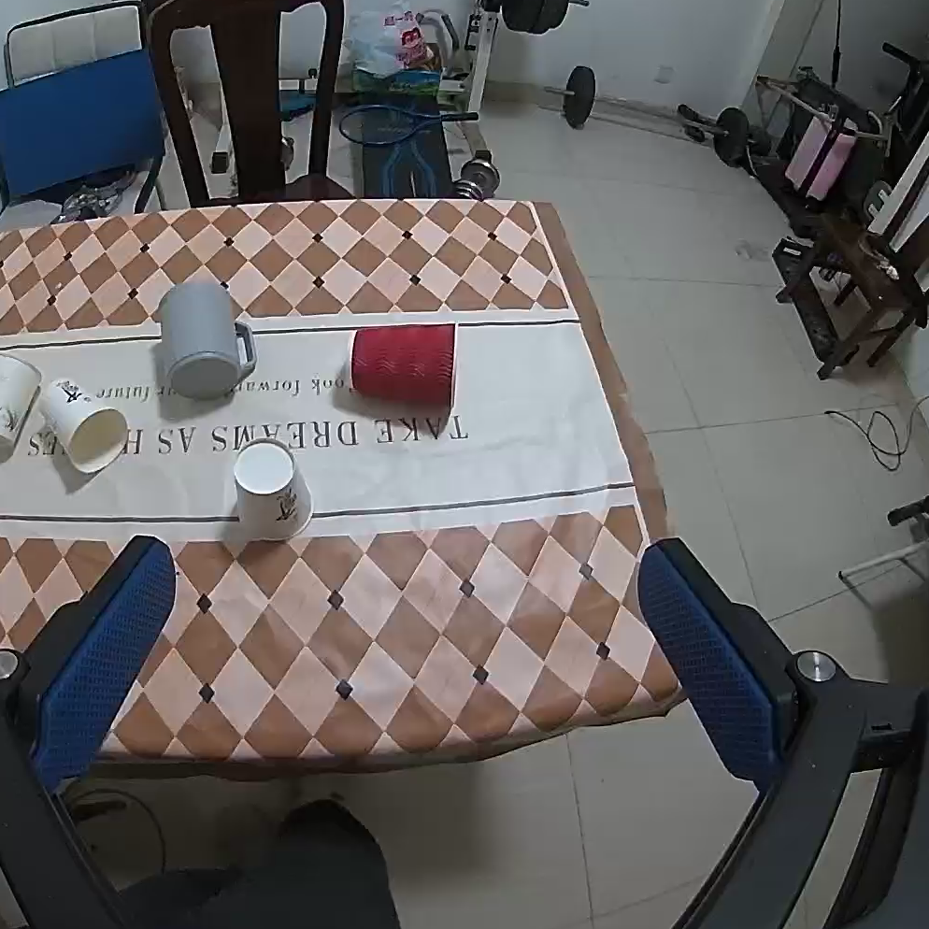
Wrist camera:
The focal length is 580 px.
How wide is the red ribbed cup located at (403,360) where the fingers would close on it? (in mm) 103 mm
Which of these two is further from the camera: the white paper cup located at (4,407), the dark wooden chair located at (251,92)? the dark wooden chair
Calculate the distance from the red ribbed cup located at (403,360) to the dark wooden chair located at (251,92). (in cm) 88 cm
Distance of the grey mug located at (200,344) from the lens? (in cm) 55 cm
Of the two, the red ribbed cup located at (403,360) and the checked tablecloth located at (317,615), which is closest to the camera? the checked tablecloth
